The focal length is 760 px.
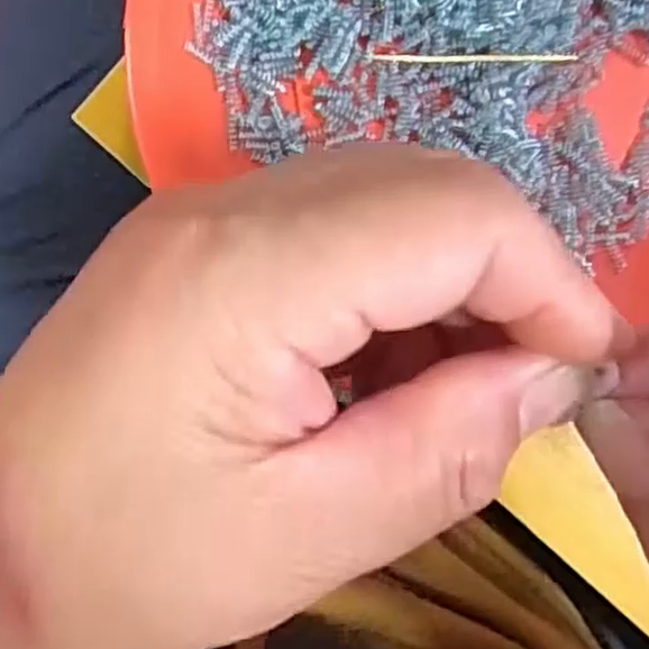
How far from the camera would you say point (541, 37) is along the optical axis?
218mm

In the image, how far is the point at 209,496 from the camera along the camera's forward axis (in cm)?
10.0

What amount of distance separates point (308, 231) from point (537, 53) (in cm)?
15.3

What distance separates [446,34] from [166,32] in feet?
0.263

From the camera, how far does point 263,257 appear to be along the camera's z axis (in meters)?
0.095

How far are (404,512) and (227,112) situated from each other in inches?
5.54

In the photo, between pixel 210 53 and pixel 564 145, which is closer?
pixel 210 53

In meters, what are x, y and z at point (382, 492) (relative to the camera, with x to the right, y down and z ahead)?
(0.008, 0.024, 0.110)

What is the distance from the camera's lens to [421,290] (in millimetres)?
100

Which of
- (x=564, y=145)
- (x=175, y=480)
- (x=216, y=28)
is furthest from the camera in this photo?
(x=564, y=145)

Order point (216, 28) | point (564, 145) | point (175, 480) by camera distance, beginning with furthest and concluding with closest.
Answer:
point (564, 145) > point (216, 28) > point (175, 480)

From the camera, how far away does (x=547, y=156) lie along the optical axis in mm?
231

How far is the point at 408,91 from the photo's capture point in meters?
0.223

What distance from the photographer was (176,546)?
10.0 cm

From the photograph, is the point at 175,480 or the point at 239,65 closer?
the point at 175,480

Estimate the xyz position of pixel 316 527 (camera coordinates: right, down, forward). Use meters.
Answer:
(-0.001, 0.029, 0.108)

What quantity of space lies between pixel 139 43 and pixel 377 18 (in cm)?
6.9

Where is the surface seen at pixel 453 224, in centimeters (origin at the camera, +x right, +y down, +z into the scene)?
(1.7, -1.3, 9.9)

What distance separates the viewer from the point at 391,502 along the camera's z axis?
0.111 metres

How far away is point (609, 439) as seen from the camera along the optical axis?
13.2cm

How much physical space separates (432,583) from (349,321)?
0.158 metres

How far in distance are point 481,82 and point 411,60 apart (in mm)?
21

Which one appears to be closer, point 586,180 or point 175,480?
point 175,480
